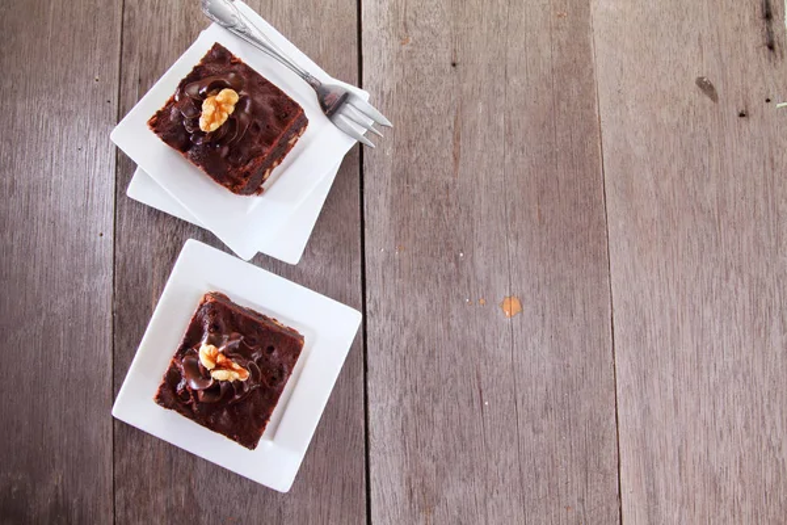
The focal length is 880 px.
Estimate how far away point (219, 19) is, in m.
0.56
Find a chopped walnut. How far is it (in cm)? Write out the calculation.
Location: (221, 365)
Edge pixels: (200, 351), (245, 379)
Size in pixels = sqrt((245 - 200)^2 + (379 - 351)^2) = 53 px
Actual size: about 3.3 cm
Depth = focal length * actual size / size in pixels = 880 * 3.3 / 53 = 54.8 cm
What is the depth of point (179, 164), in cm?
55.7
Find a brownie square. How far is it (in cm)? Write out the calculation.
Location: (242, 125)
Edge pixels: (177, 89), (285, 155)
Size in pixels = sqrt((285 - 177)^2 + (155 - 89)^2) = 127 px
Actual size: about 7.9 cm
Depth = focal length * actual size / size in pixels = 880 * 7.9 / 127 = 54.7 cm
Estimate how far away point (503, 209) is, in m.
0.60
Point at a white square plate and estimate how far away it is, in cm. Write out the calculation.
Location: (298, 391)
Edge pixels: (177, 260), (301, 460)
Size in pixels = sqrt((301 - 177)^2 + (460 - 260)^2) = 235 px
Actual size: about 15.2 cm
Depth = focal length * actual size / size in pixels = 880 * 15.2 / 235 = 56.9 cm
